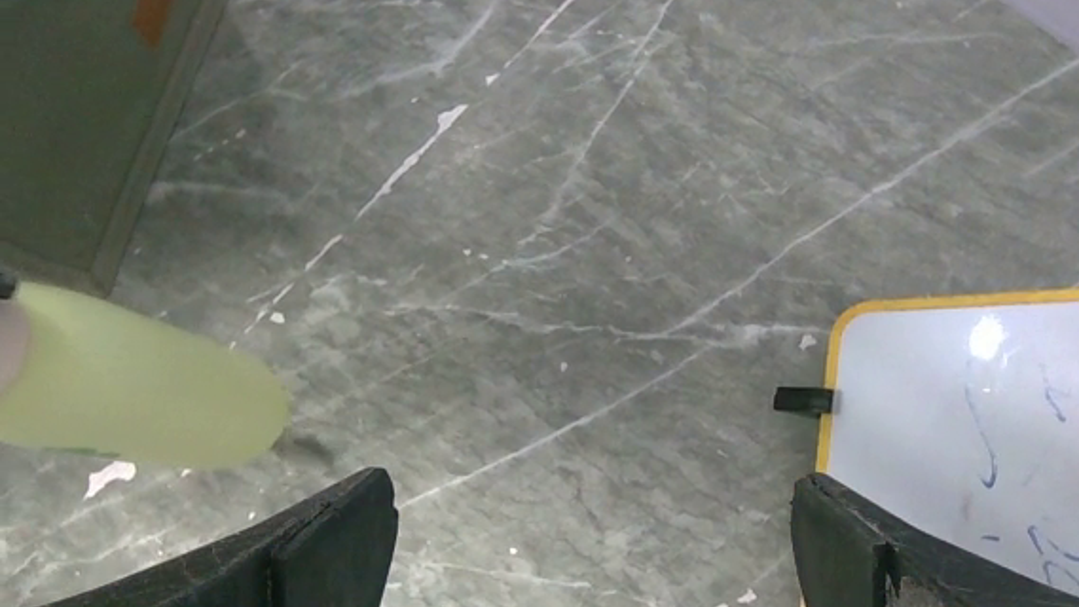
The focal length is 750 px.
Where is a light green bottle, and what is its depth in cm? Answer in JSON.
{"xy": [99, 380], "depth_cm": 26.6}
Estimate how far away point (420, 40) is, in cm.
48.2
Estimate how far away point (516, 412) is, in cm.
43.1
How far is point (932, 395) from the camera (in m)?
0.363
